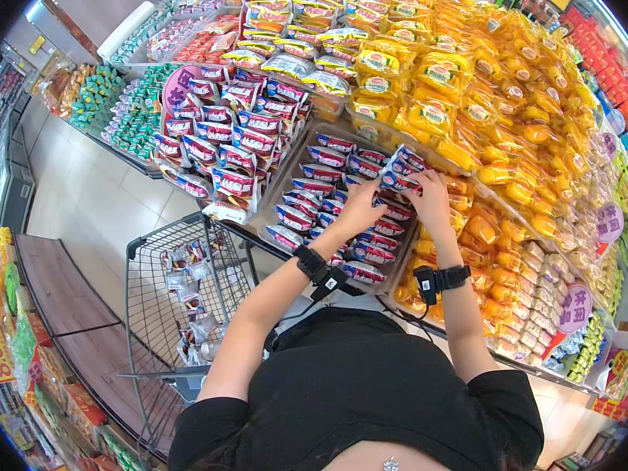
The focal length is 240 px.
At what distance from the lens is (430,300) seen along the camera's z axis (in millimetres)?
375

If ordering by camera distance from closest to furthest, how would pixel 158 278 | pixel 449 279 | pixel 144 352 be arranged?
pixel 449 279 → pixel 144 352 → pixel 158 278

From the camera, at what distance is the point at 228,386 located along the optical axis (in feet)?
0.74

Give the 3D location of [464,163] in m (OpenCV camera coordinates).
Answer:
(0.284, -0.137, 0.379)

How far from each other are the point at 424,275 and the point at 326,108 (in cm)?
41.1

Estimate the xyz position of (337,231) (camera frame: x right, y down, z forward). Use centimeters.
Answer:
(3.8, -0.6, 39.2)

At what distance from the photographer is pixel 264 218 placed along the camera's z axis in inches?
20.19

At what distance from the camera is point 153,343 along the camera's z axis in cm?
66.0

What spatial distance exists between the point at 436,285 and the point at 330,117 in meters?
0.44

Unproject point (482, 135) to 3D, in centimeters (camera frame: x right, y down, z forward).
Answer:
(36.0, -21.4, 39.0)

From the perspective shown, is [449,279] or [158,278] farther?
[158,278]

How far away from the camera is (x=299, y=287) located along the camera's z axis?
378mm

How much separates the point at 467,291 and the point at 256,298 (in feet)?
1.12

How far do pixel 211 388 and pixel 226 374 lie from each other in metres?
0.03

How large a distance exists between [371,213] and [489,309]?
13.42 inches

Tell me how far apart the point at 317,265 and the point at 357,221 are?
0.10 m

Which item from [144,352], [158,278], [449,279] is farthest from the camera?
[158,278]

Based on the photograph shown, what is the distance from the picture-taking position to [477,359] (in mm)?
272

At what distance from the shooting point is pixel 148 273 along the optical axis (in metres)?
0.76

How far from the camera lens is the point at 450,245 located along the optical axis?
1.185 ft

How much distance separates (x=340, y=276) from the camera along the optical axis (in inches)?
15.26

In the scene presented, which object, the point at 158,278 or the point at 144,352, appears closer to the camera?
the point at 144,352
